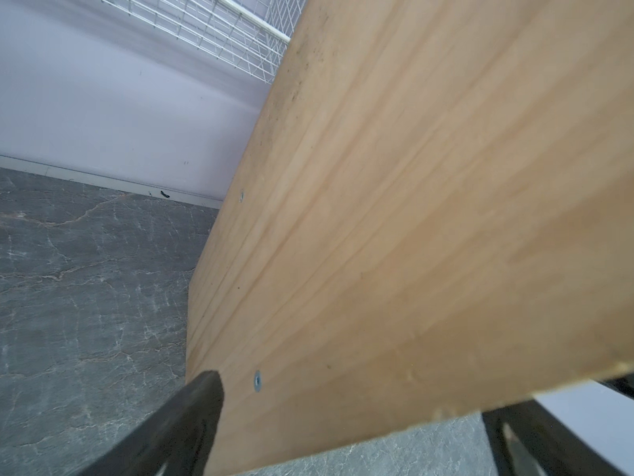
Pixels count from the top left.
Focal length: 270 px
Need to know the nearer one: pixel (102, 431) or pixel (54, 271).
pixel (102, 431)

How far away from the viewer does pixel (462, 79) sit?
6.3 centimeters

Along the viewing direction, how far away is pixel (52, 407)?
26.3 centimeters

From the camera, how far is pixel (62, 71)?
31.5 centimeters

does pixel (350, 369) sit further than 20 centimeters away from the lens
no

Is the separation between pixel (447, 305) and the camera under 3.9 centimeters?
no

